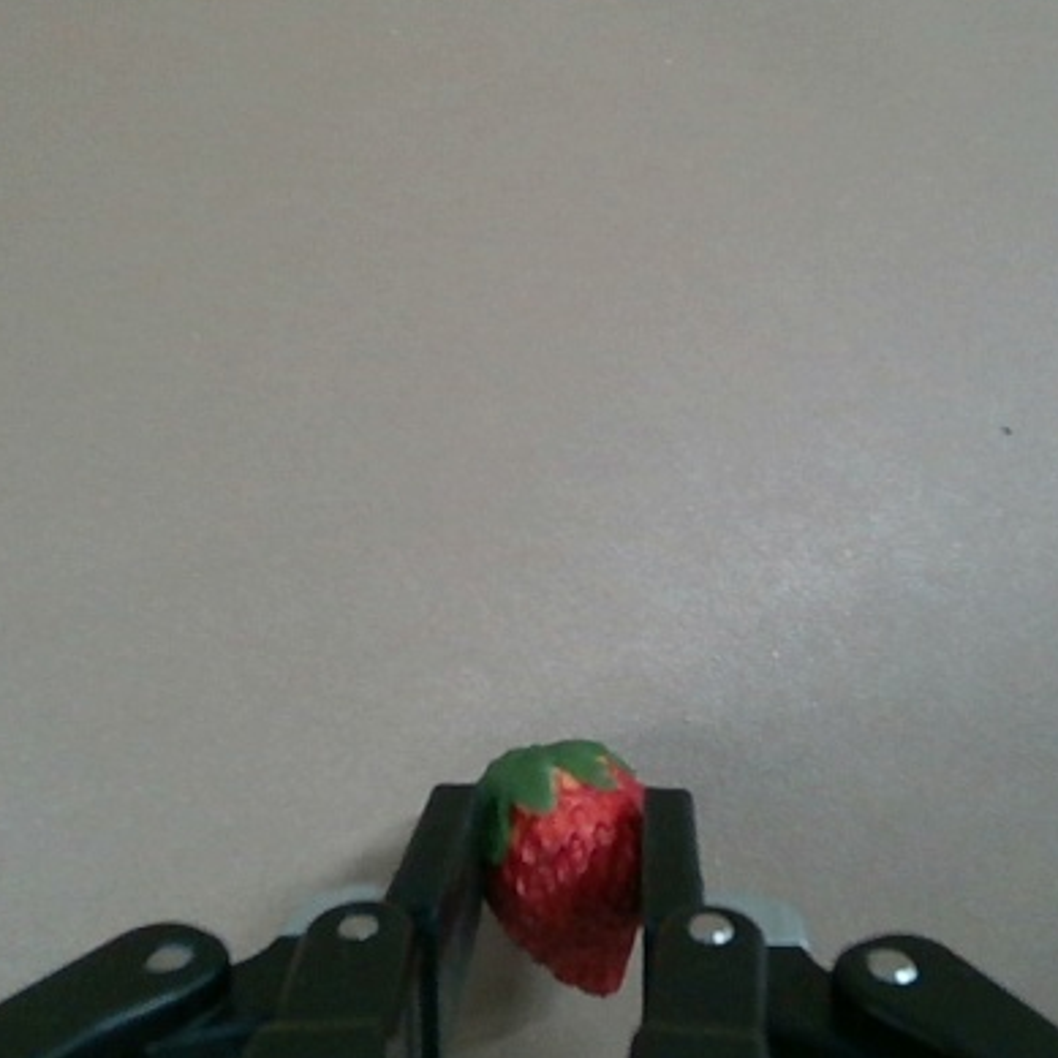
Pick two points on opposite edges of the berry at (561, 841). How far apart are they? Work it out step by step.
Real span ≈ 3.3 cm
Endpoints: (561, 743), (561, 980)
Span in pixels = 980 - 743 = 237 px
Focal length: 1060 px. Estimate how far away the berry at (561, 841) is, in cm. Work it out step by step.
Depth = focal length · real span / span in pixels = 1060 · 3.3 / 237 = 14.8 cm
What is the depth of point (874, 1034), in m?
0.10
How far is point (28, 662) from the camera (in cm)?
18.0
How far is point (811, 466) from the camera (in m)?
0.23
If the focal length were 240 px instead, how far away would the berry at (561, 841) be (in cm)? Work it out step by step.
Depth = focal length · real span / span in pixels = 240 · 3.3 / 237 = 3.3 cm
